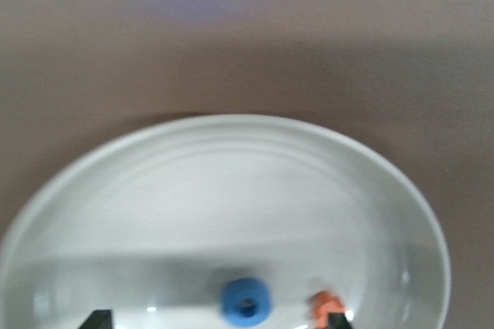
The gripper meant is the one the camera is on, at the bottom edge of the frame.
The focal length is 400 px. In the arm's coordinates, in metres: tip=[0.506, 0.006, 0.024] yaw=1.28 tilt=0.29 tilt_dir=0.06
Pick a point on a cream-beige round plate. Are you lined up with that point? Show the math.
Cream-beige round plate: at (226, 189)
Spot straight below the gripper: (219, 282)
Gap right in the picture ≈ 0.005 m
Gap up in the picture ≈ 0.050 m
Picture right, in the arm's axes = (cos(yaw), sin(yaw)) = (cos(1.28), sin(1.28)) = (0.287, 0.958)
Picture up, in the arm's axes = (-sin(yaw), cos(yaw)) = (-0.958, 0.287)
Move = gap right × picture right + gap up × picture up = 0.005 × (0.287, 0.958) + 0.050 × (-0.958, 0.287) = (-0.046, 0.019) m
New position = tip + move = (0.506, 0.006) + (-0.046, 0.019) = (0.460, 0.025) m
Length of the move = √((-0.046)² + 0.019²) = 0.050 m
Lined up (within 0.02 m)? 0.050 ≥ 0.02, so no
